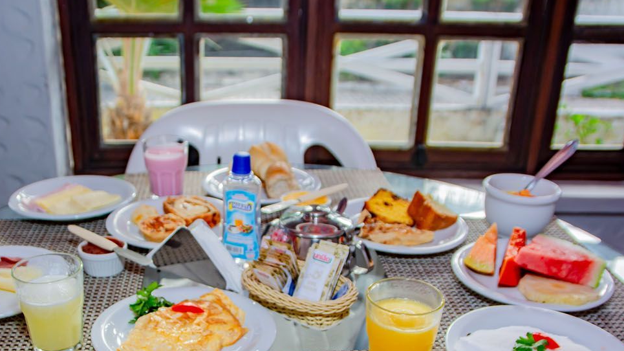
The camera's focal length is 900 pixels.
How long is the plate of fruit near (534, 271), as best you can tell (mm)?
I make the plate of fruit near (534, 271) about 180mm.
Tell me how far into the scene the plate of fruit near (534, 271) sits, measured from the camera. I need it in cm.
It's roughly 99.5cm from the lens.
